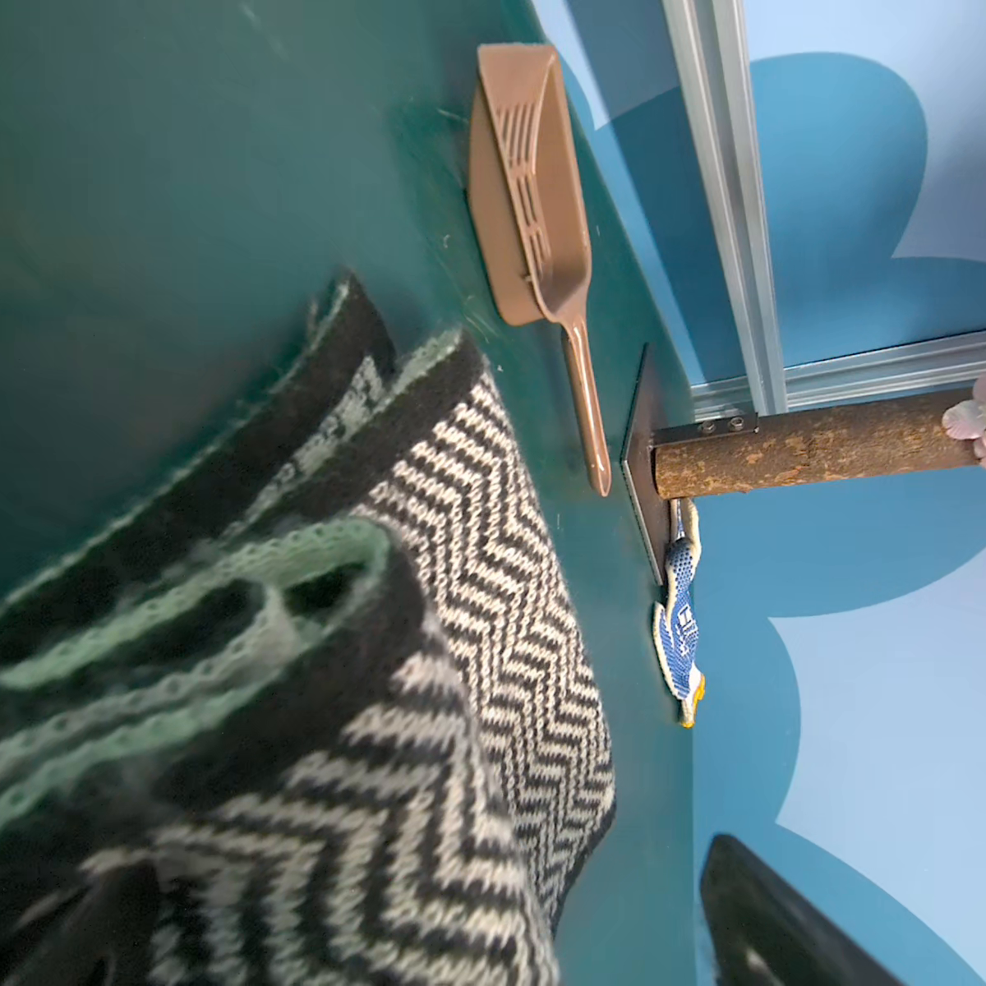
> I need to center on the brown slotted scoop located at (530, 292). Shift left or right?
Right
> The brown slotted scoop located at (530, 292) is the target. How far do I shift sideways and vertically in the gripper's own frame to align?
4.3cm right; 6.2cm up
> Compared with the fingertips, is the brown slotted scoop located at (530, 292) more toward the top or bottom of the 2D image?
Top
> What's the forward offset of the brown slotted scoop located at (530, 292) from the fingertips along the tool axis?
18.2cm
